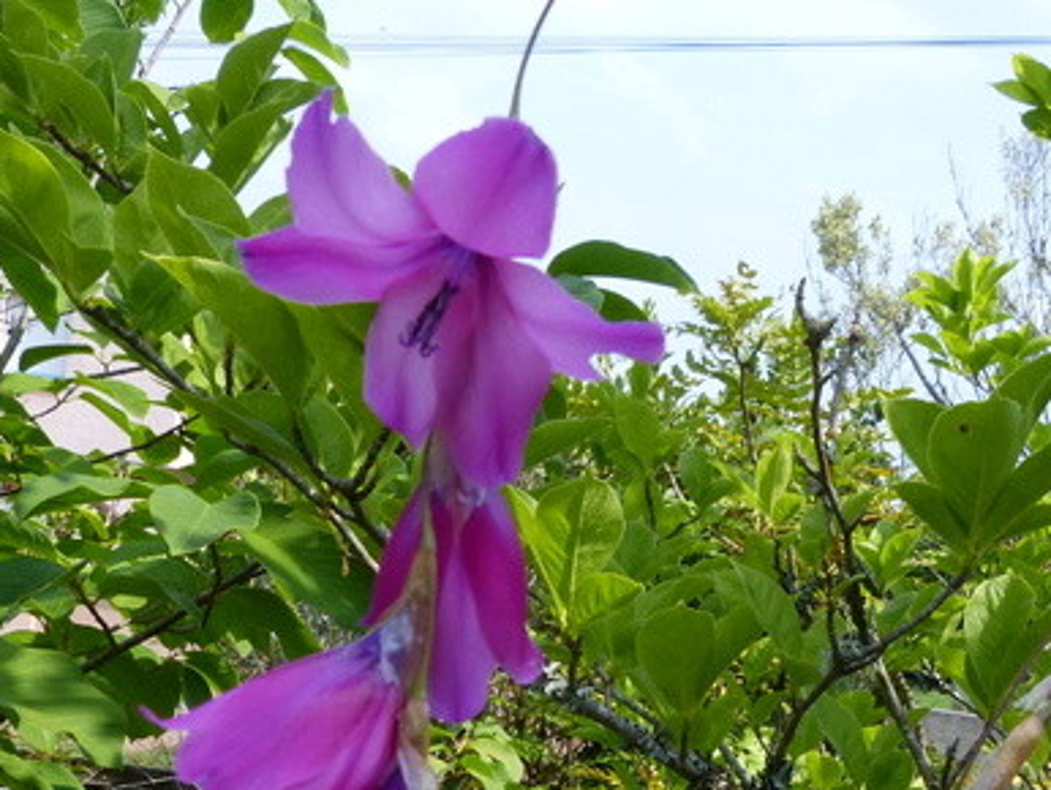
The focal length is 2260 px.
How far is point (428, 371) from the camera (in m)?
0.30
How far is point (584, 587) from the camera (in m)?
0.66
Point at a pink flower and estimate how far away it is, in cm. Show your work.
Location: (442, 284)
Opposite edges: (300, 121), (545, 393)
Apparent size = √((545 - 300)² + (393 - 121)²) = 366 px
Real size ≈ 4.7 cm
Distance from the camera = focal length × real size / apparent size = 2260 × 4.7 / 366 = 29.0 cm
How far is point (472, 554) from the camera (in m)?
0.30
